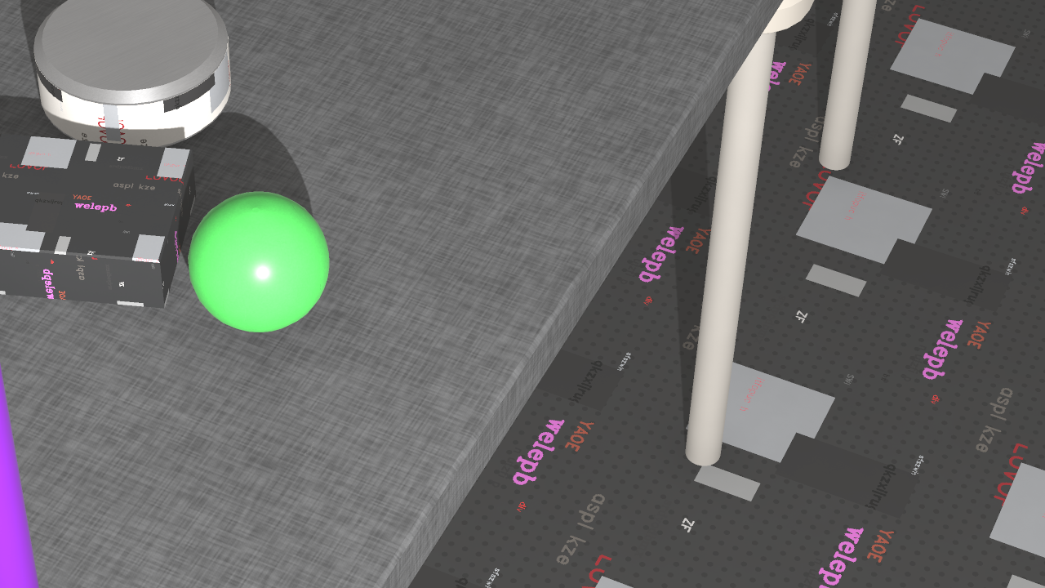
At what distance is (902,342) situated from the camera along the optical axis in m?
2.030

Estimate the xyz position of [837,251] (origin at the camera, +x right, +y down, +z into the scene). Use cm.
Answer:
(27.1, -3.6, 210.5)

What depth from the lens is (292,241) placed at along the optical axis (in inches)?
37.90

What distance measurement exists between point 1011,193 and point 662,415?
42.3cm

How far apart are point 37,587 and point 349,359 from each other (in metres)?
0.169

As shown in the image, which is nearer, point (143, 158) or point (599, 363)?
point (143, 158)

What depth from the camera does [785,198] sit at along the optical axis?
7.059ft

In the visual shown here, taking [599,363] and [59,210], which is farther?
[599,363]

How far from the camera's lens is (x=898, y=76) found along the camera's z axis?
2.277 metres

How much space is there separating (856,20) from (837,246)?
19.6 cm

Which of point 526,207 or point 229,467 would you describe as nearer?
point 229,467

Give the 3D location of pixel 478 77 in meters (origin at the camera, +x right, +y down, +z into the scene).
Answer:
(-0.020, -0.099, 1.116)

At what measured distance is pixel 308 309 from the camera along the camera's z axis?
3.217 ft

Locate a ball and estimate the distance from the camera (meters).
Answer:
(258, 261), 0.957 meters

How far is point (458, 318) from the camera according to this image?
1006mm

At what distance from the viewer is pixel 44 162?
3.362 ft

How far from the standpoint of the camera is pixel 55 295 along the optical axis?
1.004m

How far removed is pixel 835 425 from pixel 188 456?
3.552ft
